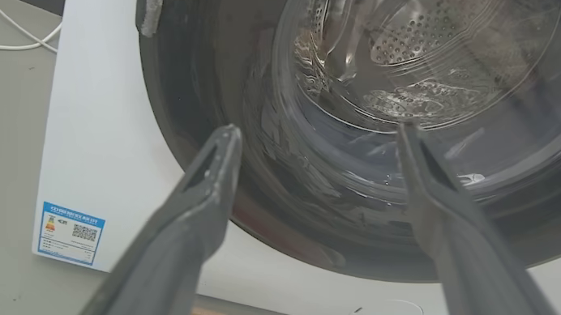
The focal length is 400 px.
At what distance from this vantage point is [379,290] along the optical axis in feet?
1.93

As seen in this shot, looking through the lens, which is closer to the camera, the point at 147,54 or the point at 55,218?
the point at 147,54

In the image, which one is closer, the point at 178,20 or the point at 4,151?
the point at 178,20

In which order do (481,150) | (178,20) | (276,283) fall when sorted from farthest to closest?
(276,283)
(481,150)
(178,20)

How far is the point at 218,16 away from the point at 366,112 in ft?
0.67

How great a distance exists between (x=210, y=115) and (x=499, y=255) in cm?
31.3

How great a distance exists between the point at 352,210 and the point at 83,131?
0.938 feet

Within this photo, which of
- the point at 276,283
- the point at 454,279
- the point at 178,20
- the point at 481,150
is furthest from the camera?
the point at 276,283

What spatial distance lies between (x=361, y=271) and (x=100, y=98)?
334mm

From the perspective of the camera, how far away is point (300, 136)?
40.6 centimetres

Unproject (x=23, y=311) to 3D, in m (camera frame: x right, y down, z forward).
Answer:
(-0.325, 0.194, 0.558)

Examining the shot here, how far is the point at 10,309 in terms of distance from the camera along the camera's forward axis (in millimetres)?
554

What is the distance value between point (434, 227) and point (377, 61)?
1.158 feet

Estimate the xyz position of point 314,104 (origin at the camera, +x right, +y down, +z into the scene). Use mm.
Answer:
(35, -55, 409)

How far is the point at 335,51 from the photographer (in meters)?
0.40

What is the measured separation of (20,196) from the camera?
0.66m

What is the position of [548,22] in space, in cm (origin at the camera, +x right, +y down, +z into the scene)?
(24.8, -12.4, 33.0)

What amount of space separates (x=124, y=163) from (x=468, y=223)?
1.385ft

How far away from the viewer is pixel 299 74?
1.265 ft

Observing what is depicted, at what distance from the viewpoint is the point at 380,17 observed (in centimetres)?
36.9

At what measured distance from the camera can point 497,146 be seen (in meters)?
0.41

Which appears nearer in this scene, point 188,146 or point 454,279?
point 454,279

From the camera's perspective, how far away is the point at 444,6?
354 millimetres
